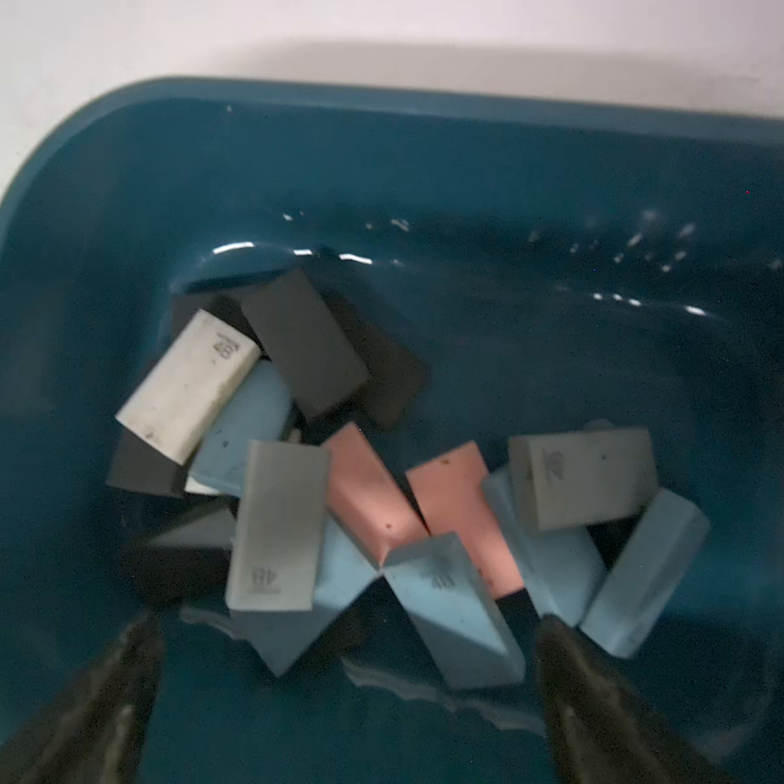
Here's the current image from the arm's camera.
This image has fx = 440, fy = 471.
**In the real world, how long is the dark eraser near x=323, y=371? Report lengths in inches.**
1.8 in.

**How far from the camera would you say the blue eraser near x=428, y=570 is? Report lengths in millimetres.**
130 mm.

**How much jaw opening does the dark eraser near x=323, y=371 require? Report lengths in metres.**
0.024 m.

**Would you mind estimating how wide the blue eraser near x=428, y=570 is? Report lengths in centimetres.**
2.5 cm.

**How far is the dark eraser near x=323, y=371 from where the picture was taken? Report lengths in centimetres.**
14.3 cm.

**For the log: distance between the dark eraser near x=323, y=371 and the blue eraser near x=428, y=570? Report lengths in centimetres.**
6.5 cm.

